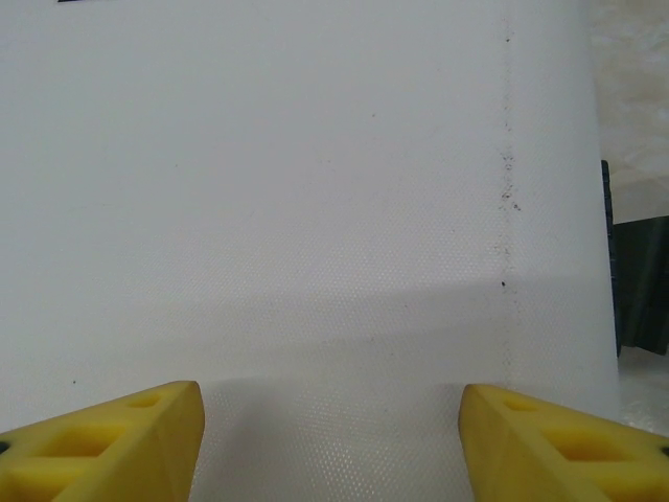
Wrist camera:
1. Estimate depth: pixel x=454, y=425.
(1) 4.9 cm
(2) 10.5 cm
2
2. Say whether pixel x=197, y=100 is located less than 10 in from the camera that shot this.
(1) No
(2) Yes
2
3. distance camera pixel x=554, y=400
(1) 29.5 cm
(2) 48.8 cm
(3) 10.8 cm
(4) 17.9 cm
3
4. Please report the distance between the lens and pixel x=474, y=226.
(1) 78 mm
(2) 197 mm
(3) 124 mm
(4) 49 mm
3
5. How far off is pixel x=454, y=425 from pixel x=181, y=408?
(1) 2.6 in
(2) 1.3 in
1
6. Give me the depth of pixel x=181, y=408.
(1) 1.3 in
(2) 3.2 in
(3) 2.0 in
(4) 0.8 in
2
